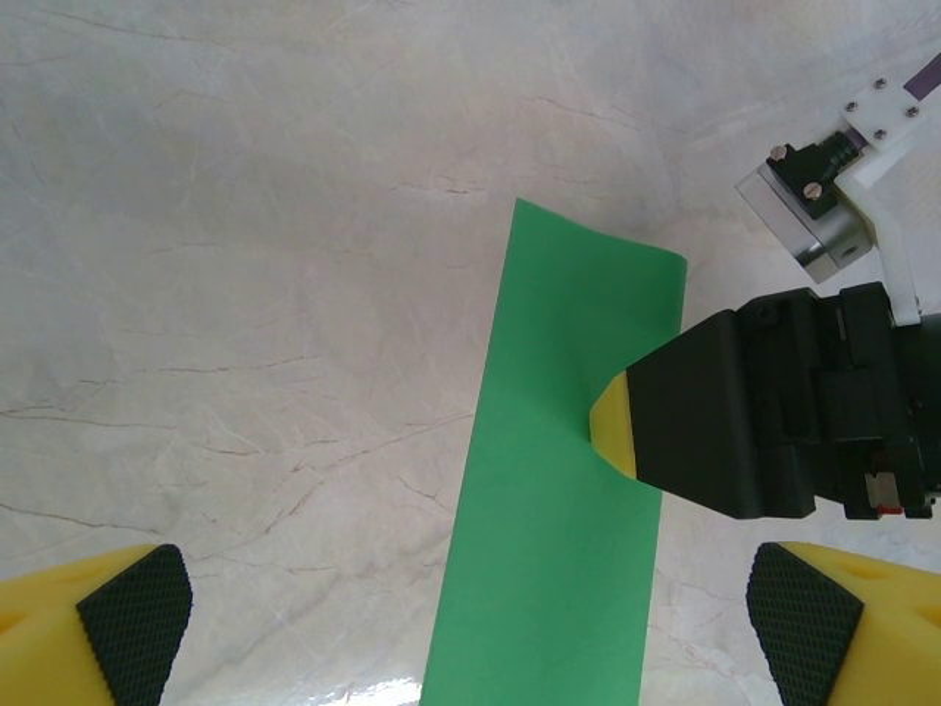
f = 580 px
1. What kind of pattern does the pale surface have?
It has a marble-like look with thin, brownish, irregular veins running across it.
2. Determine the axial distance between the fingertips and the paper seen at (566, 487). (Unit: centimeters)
11.8
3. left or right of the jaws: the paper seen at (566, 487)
right
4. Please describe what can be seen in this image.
A flat green strip, which looks like paper, lies on a pale marble-patterned surface. A black device with a yellow tip reaches over it from the right, with a white bracket and a small metal-and-black part above it. Two yellow gripper fingers with dark textured pads show in the lower corners.
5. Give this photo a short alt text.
Robot gripper over a green strip on marble
